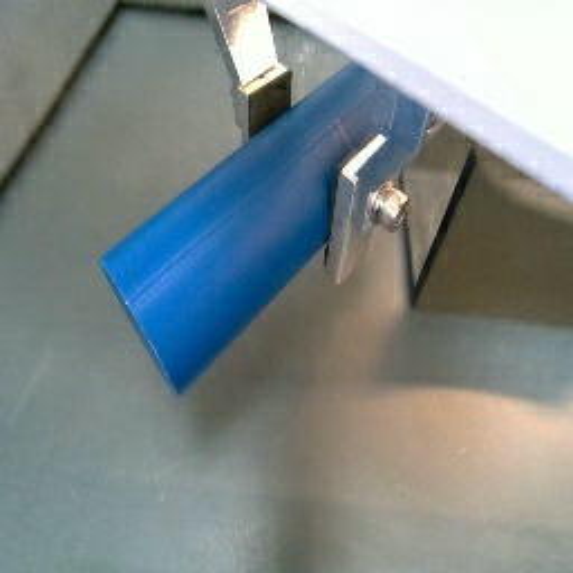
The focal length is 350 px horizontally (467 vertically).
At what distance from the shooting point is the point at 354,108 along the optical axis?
0.147 m

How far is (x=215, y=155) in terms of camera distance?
238 millimetres

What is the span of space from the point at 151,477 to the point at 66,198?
0.149m

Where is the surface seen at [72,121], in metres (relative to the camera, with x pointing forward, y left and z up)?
(0.253, 0.151, 0.091)

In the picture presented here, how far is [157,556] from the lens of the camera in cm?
13.4

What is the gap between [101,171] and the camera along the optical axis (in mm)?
230

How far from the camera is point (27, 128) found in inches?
9.19

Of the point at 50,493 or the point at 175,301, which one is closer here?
the point at 175,301

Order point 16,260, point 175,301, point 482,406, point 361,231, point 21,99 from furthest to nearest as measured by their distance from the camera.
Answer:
point 21,99 → point 16,260 → point 482,406 → point 361,231 → point 175,301

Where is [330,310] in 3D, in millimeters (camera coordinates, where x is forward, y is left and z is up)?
(185, -26, -8)

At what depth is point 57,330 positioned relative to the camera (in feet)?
0.580

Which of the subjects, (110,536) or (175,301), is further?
(110,536)

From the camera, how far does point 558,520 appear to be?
141 mm

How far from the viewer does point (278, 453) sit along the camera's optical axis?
152 mm

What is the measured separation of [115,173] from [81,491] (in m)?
0.149

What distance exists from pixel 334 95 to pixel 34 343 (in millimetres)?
169

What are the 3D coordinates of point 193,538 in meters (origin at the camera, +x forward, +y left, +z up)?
(0.137, 0.034, -0.073)

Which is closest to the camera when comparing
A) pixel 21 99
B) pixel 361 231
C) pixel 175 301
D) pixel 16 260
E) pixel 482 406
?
pixel 175 301

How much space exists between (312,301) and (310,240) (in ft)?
0.181

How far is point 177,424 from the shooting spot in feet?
0.514

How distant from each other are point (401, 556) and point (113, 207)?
0.206 metres

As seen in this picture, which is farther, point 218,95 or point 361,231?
point 218,95

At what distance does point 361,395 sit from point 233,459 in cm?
6.2
